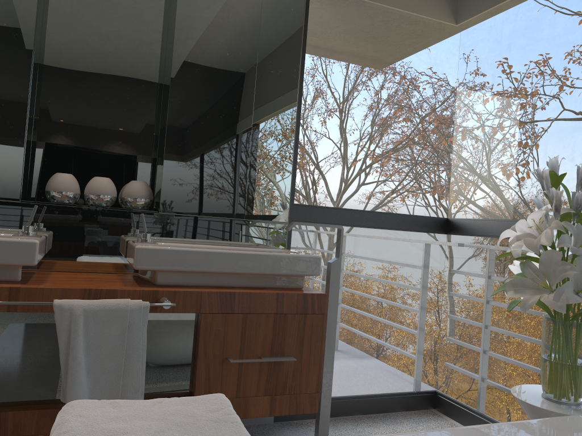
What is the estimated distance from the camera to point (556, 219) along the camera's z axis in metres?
1.57

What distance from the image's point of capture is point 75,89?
7.57ft

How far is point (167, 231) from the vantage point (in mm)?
2254

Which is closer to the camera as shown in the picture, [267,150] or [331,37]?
[267,150]

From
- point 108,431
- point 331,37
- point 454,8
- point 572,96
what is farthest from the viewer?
point 331,37

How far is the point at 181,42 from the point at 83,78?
49cm

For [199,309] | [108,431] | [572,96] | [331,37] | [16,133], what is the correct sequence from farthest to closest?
1. [331,37]
2. [572,96]
3. [16,133]
4. [199,309]
5. [108,431]

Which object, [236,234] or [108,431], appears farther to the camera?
[236,234]

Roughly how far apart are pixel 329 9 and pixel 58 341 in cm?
756

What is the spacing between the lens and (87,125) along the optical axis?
233 cm

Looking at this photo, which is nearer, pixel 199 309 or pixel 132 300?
pixel 132 300

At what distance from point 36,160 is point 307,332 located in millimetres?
1418

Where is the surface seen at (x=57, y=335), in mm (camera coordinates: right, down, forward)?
(-734, 387, 1586)

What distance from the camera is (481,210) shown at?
14.8 metres

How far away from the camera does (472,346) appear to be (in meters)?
7.05

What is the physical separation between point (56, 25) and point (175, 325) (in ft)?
4.82

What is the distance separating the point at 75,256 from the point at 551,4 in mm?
4767

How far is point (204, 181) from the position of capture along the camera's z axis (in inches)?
90.5

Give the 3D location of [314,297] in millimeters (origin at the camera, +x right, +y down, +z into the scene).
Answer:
(94, 340, 2018)

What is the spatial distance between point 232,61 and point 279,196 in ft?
2.21

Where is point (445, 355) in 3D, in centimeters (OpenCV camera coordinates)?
(1533, 1414, 5008)

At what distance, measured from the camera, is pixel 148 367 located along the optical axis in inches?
71.7

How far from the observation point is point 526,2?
16.2ft
